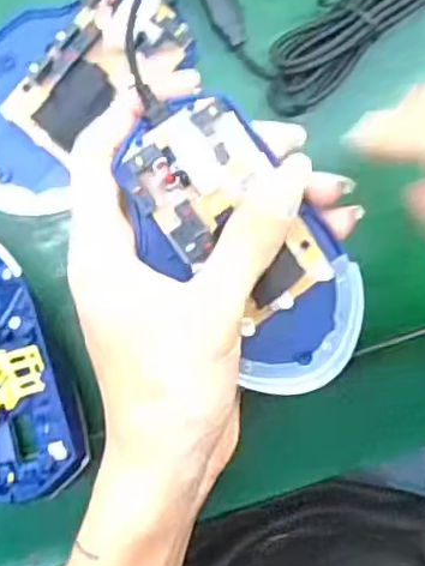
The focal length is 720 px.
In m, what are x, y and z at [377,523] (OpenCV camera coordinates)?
(0.084, 0.122, 0.357)

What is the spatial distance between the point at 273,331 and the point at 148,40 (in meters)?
0.134

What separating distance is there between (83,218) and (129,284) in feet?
0.098

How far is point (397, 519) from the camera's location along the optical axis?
14.13 inches

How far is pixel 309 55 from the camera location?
31.4 centimetres

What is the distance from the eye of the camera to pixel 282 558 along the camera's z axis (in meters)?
0.346

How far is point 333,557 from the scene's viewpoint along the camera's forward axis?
34.5 cm

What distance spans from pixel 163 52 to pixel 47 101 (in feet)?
0.176

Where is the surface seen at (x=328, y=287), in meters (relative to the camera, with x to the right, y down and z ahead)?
(0.044, 0.002, 0.274)

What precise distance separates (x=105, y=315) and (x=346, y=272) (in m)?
0.092

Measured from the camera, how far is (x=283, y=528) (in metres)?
0.357

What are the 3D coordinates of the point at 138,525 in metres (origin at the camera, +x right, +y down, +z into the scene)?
(-0.026, 0.086, 0.252)

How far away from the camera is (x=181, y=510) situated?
0.859 ft

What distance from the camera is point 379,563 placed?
0.344m

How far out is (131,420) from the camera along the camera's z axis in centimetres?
24.8

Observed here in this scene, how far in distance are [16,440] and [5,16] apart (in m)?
0.183

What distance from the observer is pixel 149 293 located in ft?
0.822
